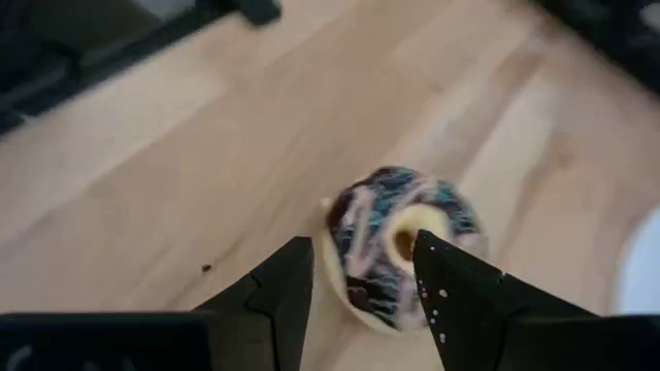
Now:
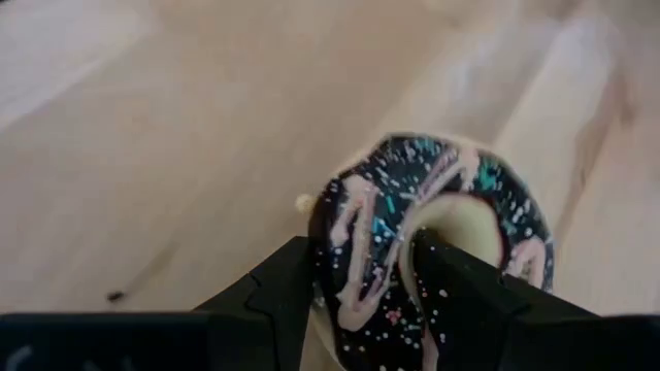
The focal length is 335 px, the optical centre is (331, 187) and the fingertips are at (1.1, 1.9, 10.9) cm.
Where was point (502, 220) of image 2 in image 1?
[453, 219]
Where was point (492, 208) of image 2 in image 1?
[446, 213]
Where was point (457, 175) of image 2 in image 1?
[423, 192]
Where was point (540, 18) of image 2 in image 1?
[501, 87]
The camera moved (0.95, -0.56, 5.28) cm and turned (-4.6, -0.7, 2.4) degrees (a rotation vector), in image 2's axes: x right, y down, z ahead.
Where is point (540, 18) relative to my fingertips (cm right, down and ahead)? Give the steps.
In image 1: (501, 87)
Lens distortion: small
Without the rotation = (501, 87) rotated by (4.6, 0.7, -2.4) degrees = (506, 49)
Shift in x = 506 − 540 = -34 px
Pixels from centre = 506 − 331 = 175 px
Depth = (focal length × move right − pixels from centre × move ahead) / shift = (335 × 0.95 − 175 × 5.28) / (-34) = (318.25 − 924) / (-34) = -605.75 / (-34) = 17.8 cm
Right of the camera ≈ 11.3 cm
Down from the camera ≈ -9.2 cm
Offset = (right, down, depth) − fingertips = (11.3, -9.2, 17.8) − (1.1, 1.9, 10.9) = (10.2, -11.1, 6.9) cm
Is that point where the fingertips would close? no
